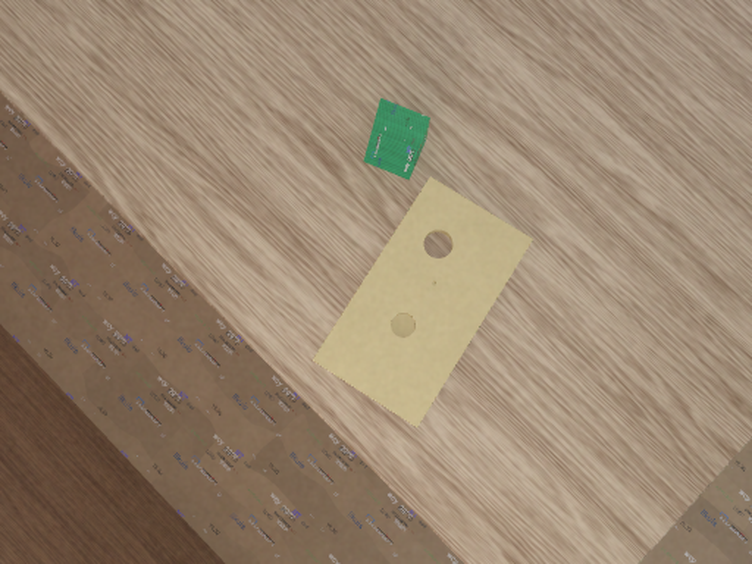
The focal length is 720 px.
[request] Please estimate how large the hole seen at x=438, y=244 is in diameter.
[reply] roughly 2.9 centimetres
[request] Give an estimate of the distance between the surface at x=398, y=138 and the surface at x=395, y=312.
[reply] roughly 16.7 centimetres
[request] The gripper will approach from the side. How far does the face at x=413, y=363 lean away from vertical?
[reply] roughly 90°
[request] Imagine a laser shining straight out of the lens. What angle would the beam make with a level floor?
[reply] roughly 82°
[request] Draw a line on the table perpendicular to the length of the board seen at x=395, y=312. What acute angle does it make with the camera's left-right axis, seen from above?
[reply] roughly 35°
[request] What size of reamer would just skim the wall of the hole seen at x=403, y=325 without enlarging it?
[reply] roughly 2.4 centimetres
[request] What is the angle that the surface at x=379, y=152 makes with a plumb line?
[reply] roughly 35°
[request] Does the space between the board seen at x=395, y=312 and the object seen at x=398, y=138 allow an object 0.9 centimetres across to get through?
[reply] yes
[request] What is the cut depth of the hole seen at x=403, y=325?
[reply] roughly 0.7 centimetres
